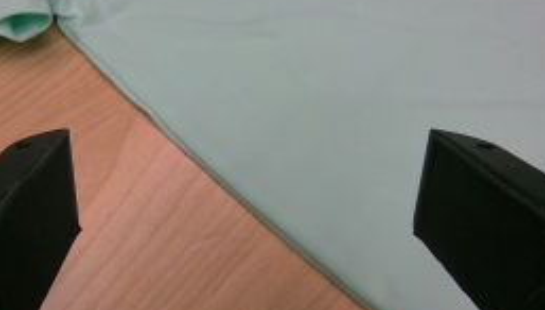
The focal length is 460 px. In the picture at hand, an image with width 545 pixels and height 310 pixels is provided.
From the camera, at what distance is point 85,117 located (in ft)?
0.640

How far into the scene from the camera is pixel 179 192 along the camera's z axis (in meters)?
0.179

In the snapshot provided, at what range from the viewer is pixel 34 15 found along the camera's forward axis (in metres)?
0.211

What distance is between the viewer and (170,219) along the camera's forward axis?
0.173 meters

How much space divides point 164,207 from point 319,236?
0.060m

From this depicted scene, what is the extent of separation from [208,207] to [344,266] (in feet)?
0.178

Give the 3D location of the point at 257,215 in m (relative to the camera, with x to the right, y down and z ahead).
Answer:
(-0.006, 0.023, 0.177)

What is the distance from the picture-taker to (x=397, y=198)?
185mm

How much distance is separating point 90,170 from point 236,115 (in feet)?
0.217

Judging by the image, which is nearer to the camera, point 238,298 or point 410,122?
point 238,298

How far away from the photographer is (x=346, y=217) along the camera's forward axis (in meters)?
0.179

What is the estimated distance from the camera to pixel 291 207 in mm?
179

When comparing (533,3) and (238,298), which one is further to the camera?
(533,3)

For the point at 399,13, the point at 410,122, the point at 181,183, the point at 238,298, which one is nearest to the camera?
the point at 238,298

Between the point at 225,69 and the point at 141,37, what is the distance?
4.7 centimetres

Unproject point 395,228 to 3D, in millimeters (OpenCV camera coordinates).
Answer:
(45, 27, 178)

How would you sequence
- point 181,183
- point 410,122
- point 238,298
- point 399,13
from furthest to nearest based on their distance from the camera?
point 399,13 → point 410,122 → point 181,183 → point 238,298

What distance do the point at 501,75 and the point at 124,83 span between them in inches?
6.73

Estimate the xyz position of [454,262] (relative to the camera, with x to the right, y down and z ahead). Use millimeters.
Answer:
(35, 21, 96)

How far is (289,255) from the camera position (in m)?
0.169

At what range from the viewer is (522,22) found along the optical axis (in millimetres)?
241

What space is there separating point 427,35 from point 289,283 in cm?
14.1

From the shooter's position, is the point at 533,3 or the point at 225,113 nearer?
the point at 225,113
